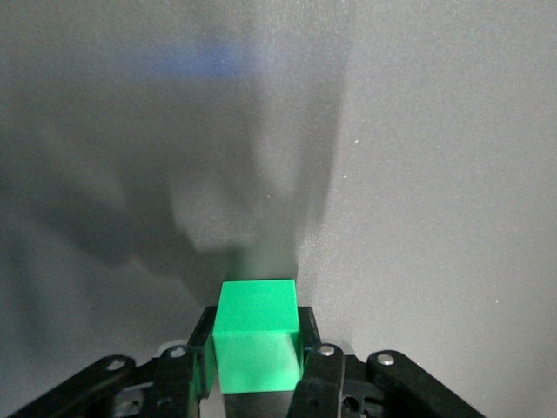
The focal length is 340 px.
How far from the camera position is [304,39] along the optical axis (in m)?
0.120

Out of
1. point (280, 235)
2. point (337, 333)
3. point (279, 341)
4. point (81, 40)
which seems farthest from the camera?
point (337, 333)

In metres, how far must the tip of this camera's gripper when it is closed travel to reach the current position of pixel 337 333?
0.050

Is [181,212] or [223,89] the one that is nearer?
[223,89]

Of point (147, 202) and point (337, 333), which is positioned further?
point (337, 333)

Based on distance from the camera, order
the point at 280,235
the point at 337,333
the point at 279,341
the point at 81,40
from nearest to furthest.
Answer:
the point at 81,40
the point at 279,341
the point at 280,235
the point at 337,333

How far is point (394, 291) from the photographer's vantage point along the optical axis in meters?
0.181

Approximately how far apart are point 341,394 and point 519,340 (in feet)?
0.605

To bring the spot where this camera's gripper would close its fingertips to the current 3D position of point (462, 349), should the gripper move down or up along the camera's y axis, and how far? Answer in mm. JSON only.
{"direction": "down", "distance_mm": 24}

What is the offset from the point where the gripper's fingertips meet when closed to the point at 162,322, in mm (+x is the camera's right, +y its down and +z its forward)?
(-50, -7, 6)

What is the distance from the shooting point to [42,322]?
0.526 feet

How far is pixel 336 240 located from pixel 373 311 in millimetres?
54

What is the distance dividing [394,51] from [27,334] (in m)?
0.208

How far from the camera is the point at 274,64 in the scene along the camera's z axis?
0.122 m

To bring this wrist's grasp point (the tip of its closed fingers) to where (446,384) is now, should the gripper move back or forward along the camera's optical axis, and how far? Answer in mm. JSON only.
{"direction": "forward", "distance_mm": 62}

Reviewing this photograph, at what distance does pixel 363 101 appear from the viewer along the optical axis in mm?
133

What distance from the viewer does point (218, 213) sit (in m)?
0.147

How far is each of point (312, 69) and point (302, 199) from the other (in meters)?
0.053

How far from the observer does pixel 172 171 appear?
13.6 cm

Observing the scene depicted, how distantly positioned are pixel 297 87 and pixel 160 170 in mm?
63

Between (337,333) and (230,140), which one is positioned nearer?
(230,140)

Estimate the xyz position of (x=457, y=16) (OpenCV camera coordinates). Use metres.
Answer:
(0.065, -0.072, 0.123)

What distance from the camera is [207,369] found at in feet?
0.437

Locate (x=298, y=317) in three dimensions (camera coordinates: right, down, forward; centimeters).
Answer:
(0.7, 4.4, 14.1)

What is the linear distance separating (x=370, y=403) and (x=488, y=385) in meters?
0.182

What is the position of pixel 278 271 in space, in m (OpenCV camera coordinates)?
(-0.001, 0.029, 0.165)

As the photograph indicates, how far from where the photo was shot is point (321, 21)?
0.118 m
